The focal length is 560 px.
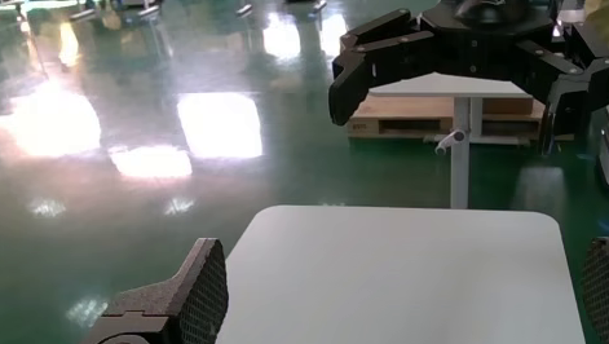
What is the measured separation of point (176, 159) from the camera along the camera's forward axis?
10.106 feet

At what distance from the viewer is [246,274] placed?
2.868 ft

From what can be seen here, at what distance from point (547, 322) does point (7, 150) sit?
3204 millimetres

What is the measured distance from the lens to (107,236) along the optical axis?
2489mm

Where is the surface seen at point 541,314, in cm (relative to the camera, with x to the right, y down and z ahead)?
(34.6, 20.8, 77.7)

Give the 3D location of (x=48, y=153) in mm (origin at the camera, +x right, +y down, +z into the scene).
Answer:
(-1382, -92, 3225)

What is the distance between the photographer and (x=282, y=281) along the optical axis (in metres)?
0.86

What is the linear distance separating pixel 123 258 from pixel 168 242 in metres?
0.19

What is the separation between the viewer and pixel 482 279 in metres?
0.85

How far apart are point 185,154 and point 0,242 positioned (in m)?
0.99

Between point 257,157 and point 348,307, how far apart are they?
7.522 ft

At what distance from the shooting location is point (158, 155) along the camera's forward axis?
3128 mm

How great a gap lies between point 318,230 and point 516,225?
0.36 metres

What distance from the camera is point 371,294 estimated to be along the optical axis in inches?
32.53

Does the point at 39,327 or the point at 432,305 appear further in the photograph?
the point at 39,327

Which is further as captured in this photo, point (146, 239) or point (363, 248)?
point (146, 239)

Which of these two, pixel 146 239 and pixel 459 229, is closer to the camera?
pixel 459 229

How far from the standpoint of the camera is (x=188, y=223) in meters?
2.55

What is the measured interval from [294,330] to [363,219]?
30.1cm

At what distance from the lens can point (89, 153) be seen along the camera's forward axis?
320.2cm

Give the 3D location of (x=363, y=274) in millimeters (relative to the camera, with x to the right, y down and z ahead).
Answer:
(94, 162, 868)
